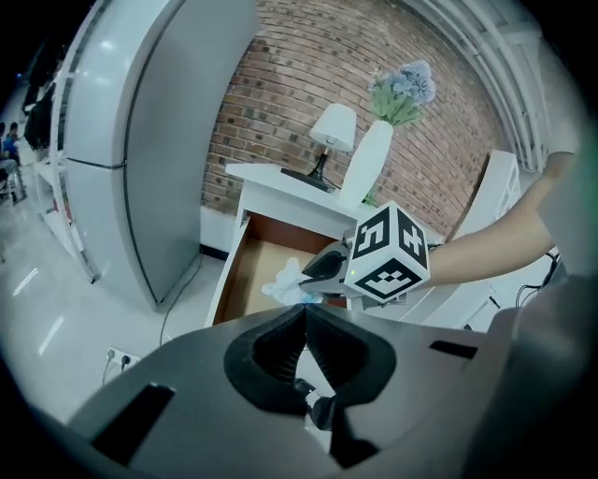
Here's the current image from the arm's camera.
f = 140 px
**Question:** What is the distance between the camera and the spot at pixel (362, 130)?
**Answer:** About 657 mm

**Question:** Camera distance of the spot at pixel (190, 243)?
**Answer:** About 745 mm

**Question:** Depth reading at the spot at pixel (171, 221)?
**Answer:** About 511 mm

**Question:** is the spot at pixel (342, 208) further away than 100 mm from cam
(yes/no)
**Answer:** Yes

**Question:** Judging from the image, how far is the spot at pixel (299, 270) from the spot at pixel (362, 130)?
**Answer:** About 858 mm

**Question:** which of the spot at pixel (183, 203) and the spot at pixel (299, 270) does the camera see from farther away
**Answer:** The spot at pixel (183, 203)

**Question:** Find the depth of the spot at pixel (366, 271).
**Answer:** About 120 mm

